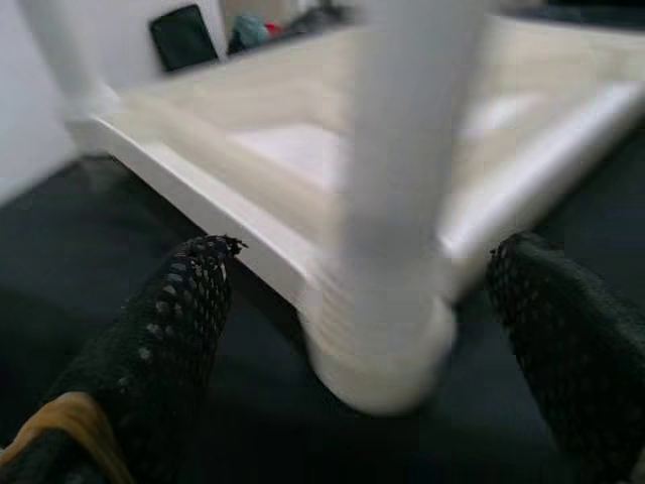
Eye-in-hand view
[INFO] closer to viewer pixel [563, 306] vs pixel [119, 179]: pixel [563, 306]
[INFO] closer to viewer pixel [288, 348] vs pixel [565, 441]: pixel [565, 441]
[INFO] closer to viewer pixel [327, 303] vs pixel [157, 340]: pixel [157, 340]
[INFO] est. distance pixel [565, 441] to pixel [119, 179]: 29.8 cm
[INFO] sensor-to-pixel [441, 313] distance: 12.6 cm
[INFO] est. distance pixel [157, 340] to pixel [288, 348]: 11.1 cm
